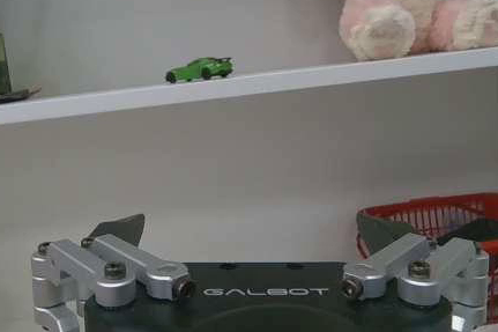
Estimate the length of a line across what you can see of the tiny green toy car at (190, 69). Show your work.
Real size ≈ 7.6 cm
Opposite edges: (168, 72), (231, 65)
Apparent size = √((231 - 168)² + (72 - 65)²) = 63 px
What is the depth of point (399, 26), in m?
0.465
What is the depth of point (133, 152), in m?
0.695
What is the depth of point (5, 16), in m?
0.667
